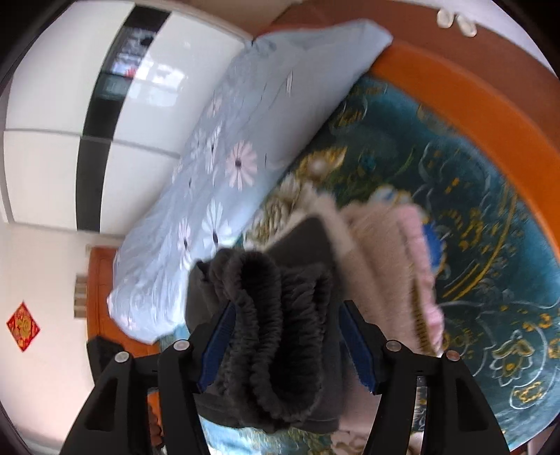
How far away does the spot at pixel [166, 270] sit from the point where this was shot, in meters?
Its depth is about 1.018 meters.
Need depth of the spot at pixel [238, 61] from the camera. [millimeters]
Its depth is about 756 millimeters.
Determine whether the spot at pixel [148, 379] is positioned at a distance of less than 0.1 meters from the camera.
Yes.
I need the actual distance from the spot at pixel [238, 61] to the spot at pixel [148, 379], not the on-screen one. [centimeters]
Around 118.2 centimeters, point to point.
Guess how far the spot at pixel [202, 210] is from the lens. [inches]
That's 29.3 inches.
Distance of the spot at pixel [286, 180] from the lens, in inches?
The spot at pixel [286, 180] sits about 19.4 inches away.
